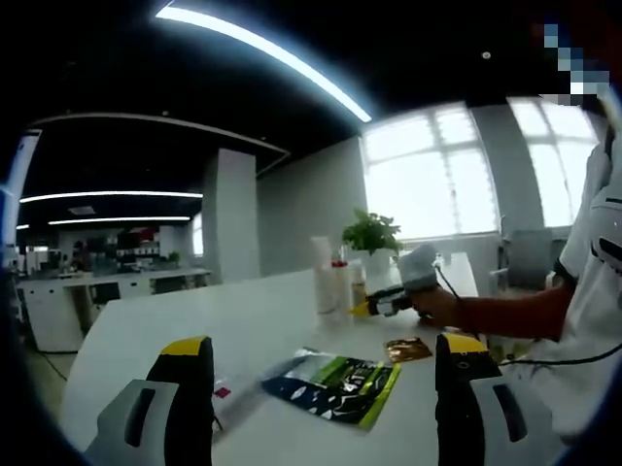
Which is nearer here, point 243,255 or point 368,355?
point 368,355

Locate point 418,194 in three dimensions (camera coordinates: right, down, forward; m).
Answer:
(1.233, -0.639, 2.346)

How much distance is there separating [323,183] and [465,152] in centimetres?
215.7

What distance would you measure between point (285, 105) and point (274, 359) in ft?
9.574

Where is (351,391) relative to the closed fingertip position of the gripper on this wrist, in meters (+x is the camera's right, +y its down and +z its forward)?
(0.037, 0.112, 0.061)

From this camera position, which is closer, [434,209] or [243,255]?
[434,209]

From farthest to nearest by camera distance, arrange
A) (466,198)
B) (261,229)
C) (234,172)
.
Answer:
(261,229) → (234,172) → (466,198)

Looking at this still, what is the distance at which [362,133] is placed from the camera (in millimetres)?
2747

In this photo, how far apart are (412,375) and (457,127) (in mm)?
2954

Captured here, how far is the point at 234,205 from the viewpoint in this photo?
2.873 metres

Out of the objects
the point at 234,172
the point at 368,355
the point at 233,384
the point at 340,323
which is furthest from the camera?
the point at 234,172

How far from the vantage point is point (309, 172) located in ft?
10.847

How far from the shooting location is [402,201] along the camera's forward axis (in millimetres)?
2472

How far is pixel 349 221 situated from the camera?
2.869 metres

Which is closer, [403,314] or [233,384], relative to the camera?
[233,384]

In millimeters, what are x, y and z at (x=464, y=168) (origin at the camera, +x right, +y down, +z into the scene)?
(1767, -947, 1963)

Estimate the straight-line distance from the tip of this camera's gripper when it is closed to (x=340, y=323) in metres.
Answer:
0.314

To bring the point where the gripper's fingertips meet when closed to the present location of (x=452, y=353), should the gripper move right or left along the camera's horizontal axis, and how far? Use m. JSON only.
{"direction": "right", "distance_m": 0.063}

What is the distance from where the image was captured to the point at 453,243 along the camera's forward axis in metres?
2.080

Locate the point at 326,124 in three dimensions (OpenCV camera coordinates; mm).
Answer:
(86, -1927, 2900)

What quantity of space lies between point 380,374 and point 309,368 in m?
0.095

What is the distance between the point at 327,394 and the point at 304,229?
10.624 ft

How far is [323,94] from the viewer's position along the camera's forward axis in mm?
2158

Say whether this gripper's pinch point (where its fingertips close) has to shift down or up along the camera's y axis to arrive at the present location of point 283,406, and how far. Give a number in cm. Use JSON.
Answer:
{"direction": "down", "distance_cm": 12.2}

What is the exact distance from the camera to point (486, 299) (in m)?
0.246

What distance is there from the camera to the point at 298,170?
11.344ft

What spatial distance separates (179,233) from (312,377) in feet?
18.068
